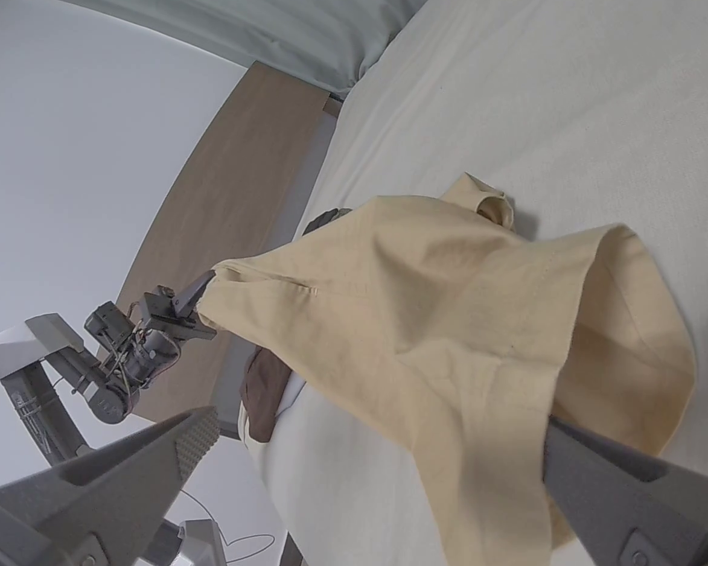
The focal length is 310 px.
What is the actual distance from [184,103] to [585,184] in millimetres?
1468

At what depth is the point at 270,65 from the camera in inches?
47.61

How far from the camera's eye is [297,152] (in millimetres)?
1210

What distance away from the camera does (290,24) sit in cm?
102.4

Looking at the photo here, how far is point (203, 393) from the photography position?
928 millimetres

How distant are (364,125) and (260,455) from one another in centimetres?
87.3

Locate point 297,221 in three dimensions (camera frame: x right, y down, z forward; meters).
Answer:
(-0.216, -0.232, 1.163)

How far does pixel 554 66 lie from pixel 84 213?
136.0 cm

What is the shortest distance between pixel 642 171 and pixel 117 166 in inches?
55.92

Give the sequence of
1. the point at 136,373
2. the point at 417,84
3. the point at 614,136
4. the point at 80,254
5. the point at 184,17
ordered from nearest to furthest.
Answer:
the point at 614,136 < the point at 136,373 < the point at 417,84 < the point at 80,254 < the point at 184,17

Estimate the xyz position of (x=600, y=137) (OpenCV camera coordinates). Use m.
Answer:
(0.185, -0.105, 0.179)

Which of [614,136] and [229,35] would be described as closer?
[614,136]

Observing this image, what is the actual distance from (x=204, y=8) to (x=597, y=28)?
148.7 cm

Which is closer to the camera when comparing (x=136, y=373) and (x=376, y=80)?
(x=136, y=373)

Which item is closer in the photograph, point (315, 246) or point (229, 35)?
point (315, 246)

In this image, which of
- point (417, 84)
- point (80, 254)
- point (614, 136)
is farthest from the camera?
point (80, 254)

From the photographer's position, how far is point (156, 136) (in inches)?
41.41

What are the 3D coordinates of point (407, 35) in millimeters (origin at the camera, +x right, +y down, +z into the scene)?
(172, -796, 824)

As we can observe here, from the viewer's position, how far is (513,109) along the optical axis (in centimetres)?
27.9

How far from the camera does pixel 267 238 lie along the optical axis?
1.106m

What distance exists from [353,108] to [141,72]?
3.261ft

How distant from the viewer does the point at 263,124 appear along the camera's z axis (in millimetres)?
1168

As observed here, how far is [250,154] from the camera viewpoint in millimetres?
1126
